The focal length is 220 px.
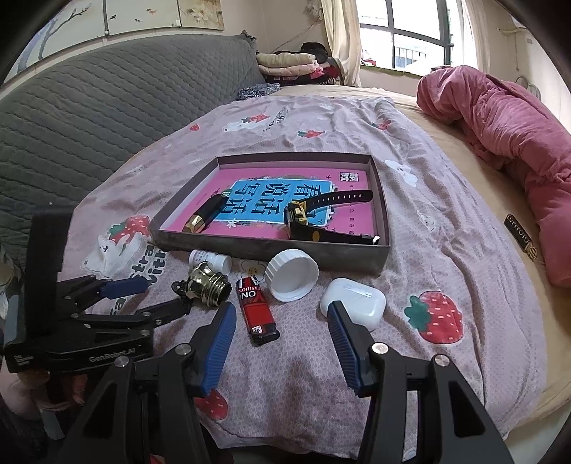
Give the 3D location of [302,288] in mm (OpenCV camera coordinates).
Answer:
(19, 39, 216)

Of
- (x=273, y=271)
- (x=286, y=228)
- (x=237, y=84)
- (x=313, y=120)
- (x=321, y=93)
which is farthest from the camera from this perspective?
(x=237, y=84)

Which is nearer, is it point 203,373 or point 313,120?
point 203,373

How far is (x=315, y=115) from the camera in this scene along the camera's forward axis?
0.616m

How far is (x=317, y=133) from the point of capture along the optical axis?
0.506 m

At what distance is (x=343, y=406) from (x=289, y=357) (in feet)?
0.199

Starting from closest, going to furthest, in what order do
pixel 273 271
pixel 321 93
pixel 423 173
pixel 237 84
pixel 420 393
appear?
pixel 420 393, pixel 273 271, pixel 423 173, pixel 321 93, pixel 237 84

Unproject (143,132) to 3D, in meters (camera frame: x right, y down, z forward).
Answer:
(-0.555, -0.463, 0.645)

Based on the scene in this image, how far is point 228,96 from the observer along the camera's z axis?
3.611 feet

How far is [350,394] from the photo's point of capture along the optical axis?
0.137 metres

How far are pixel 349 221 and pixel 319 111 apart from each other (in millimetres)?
583

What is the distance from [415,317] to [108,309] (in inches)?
14.04

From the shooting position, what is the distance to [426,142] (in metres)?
0.457

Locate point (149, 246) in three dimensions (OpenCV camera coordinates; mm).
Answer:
(-192, -5, 273)

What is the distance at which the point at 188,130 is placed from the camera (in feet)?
2.218

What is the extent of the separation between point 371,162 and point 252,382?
353 millimetres

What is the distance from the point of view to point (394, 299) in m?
0.187

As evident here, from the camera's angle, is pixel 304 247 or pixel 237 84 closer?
pixel 304 247

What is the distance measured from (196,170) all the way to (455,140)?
2.687 feet

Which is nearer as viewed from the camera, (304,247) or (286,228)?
(304,247)

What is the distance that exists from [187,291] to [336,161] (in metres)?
0.312

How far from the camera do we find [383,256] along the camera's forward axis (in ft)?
0.634

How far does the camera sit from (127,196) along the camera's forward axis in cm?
38.7
